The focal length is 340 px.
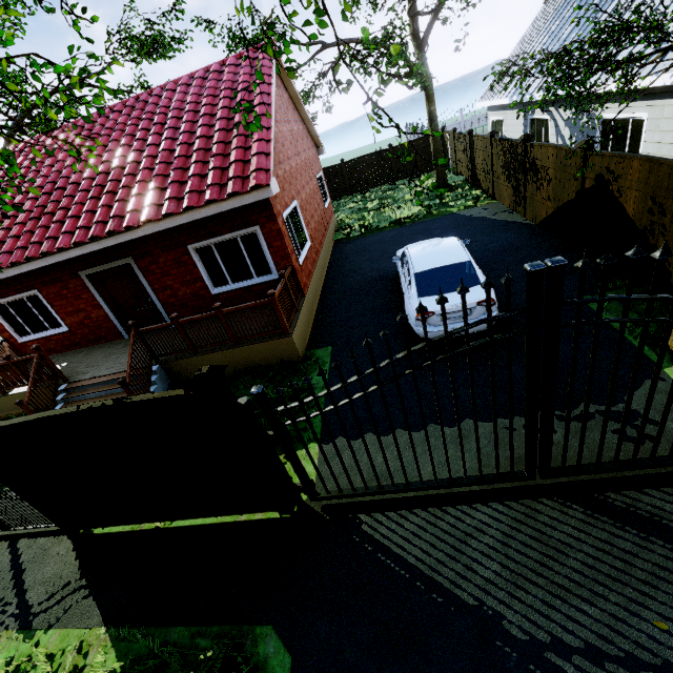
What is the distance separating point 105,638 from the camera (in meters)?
4.18

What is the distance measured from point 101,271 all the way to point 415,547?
1006cm

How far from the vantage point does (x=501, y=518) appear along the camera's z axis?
4.04 m

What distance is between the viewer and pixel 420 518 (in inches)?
169

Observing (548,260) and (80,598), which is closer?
(548,260)

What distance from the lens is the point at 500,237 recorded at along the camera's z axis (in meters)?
10.7

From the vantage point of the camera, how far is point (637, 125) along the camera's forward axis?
27.6 feet

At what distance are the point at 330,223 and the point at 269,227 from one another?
8.09m

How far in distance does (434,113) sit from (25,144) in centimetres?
1671

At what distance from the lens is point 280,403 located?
272 inches

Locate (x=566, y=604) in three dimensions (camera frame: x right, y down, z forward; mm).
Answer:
(2224, 2591, 3258)

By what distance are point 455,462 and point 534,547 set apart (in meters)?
1.30

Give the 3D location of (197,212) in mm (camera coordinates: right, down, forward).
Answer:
(-3133, -2778, 7566)

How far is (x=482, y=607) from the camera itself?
3.41 metres

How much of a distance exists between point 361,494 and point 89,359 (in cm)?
923

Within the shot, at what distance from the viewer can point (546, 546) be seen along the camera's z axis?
3.69m

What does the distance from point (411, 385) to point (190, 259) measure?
21.5ft

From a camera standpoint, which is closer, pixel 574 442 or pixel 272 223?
pixel 574 442

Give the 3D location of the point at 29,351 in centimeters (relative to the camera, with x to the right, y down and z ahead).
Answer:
(-1003, 50, 1101)

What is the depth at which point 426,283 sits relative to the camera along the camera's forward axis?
7.00m

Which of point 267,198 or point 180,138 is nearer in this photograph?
point 267,198

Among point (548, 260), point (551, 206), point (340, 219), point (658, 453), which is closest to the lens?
point (548, 260)

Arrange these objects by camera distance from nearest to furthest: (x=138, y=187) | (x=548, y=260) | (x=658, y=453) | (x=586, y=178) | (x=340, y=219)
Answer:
(x=548, y=260), (x=658, y=453), (x=586, y=178), (x=138, y=187), (x=340, y=219)
